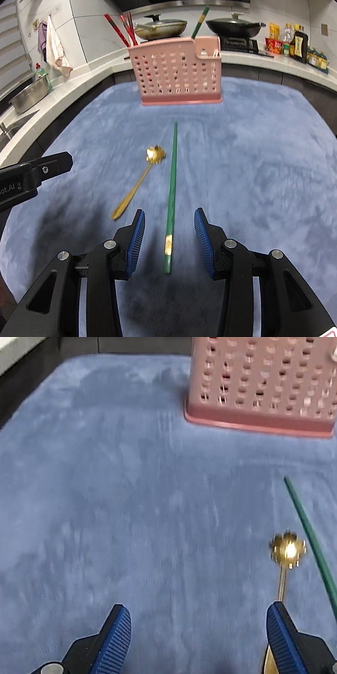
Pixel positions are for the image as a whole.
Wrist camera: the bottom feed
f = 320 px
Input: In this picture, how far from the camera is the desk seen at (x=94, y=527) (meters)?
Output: 0.25 meters
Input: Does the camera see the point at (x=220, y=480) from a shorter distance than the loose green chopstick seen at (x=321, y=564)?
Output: No
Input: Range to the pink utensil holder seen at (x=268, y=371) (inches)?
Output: 12 inches
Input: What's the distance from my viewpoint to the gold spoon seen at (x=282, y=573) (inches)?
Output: 9 inches
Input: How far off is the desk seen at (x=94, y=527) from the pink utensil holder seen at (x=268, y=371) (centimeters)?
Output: 23 centimeters
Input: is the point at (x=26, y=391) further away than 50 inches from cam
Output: No
